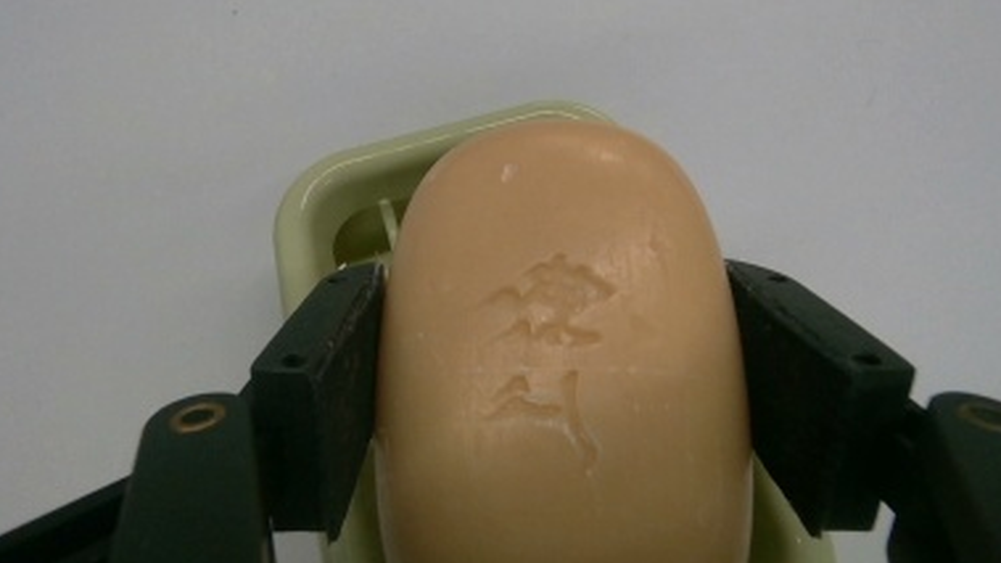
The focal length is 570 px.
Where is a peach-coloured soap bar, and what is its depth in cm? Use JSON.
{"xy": [563, 458], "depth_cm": 6.7}
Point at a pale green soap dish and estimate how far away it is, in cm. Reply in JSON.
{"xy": [342, 207], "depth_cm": 13.4}
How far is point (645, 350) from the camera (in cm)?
7.2
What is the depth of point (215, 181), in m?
0.169
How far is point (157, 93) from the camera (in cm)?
18.5
